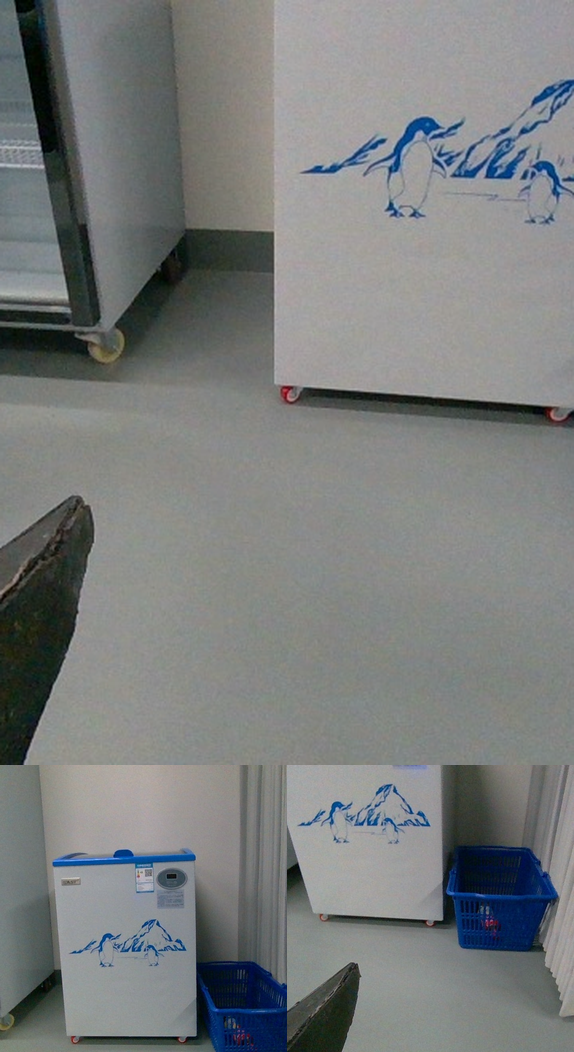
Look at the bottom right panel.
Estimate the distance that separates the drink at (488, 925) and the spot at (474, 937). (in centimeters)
approximately 6.9 cm
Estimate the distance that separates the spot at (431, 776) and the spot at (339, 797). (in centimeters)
approximately 28.3 cm
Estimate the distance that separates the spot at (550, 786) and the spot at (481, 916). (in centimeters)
approximately 48.1 cm
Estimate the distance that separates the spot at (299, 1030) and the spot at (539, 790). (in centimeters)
approximately 117.6 cm
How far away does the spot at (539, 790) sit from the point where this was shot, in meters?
approximately 1.034 m
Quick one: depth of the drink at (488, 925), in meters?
approximately 0.888 m
